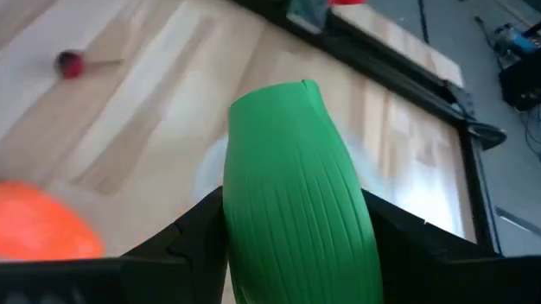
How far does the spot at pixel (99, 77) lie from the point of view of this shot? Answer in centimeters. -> About 24.3cm.
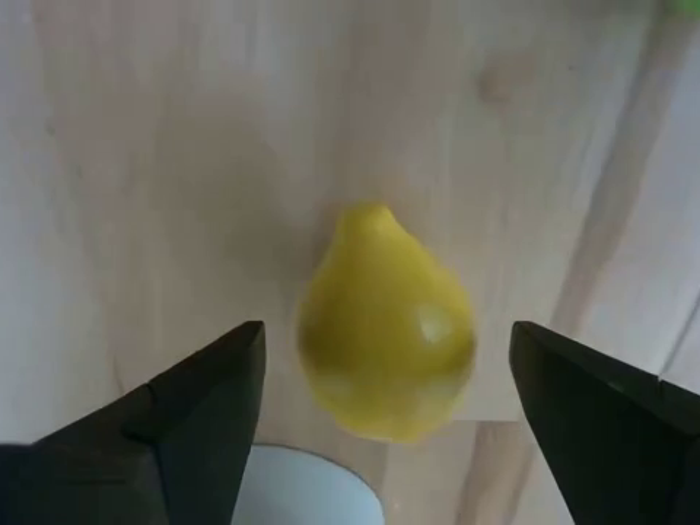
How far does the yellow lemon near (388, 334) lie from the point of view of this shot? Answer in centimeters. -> About 10.5cm.
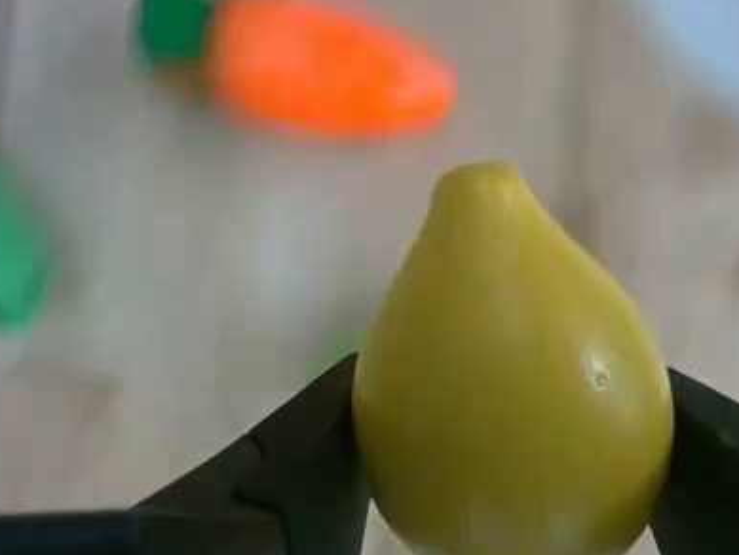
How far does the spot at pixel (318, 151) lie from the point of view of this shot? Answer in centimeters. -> About 21.1cm.
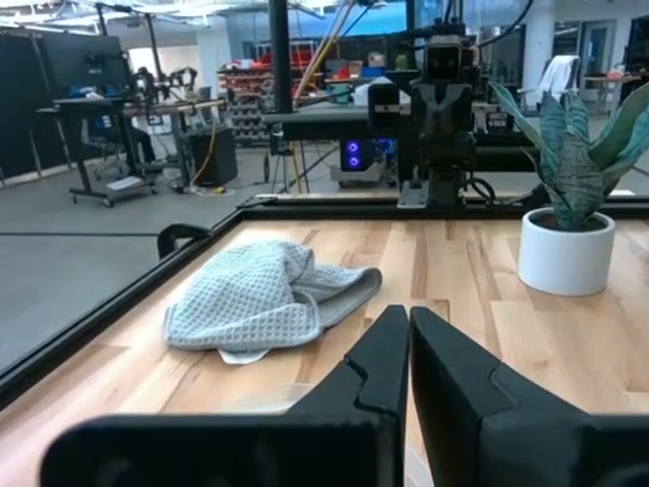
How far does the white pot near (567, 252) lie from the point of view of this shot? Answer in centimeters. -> About 44.1cm.
